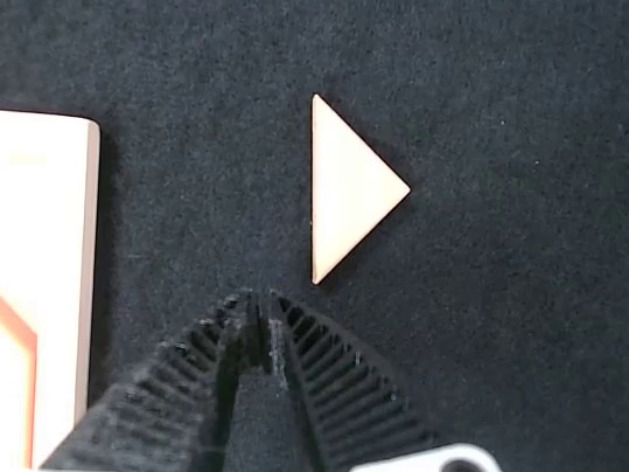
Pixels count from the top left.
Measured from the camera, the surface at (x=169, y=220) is 14.5 cm away.
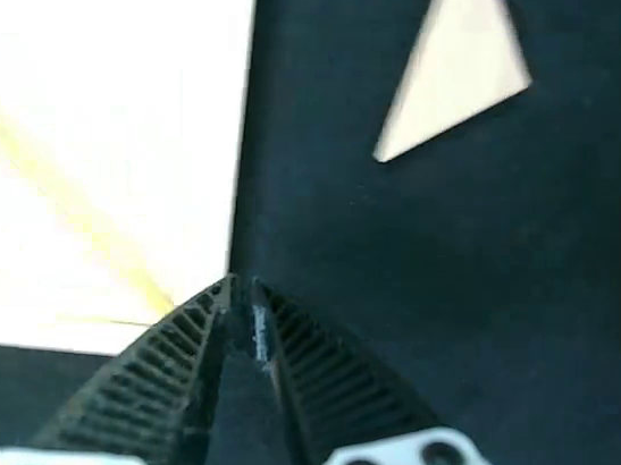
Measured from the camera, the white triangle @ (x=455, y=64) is 11.4 cm away.
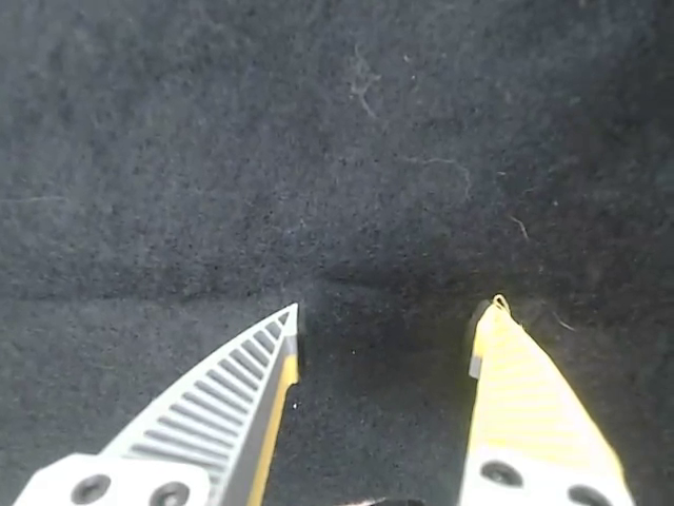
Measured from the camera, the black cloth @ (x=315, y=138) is 11.7 cm away.
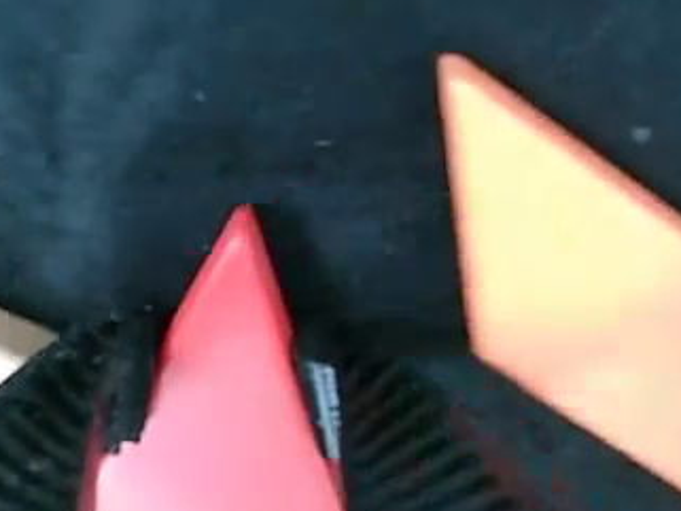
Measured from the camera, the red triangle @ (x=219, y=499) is 12.1 cm away.
